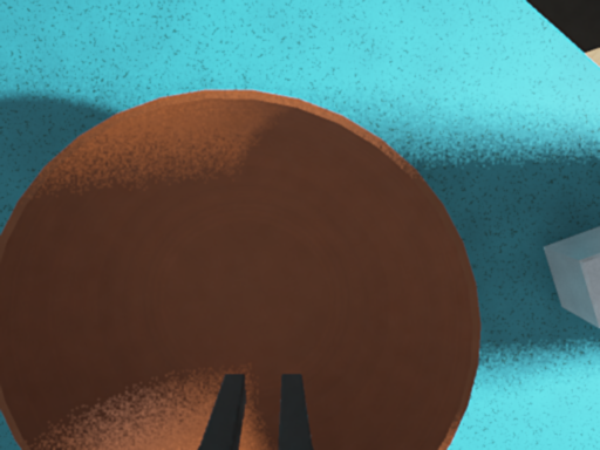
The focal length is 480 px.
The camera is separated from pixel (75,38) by 21.1 cm.
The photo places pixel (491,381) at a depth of 23.5 cm.
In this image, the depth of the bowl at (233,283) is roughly 22.3 cm.
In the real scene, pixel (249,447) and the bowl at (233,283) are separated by 7.5 cm, point to point.
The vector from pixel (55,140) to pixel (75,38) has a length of 4.6 cm.
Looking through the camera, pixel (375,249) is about 20.7 cm away.
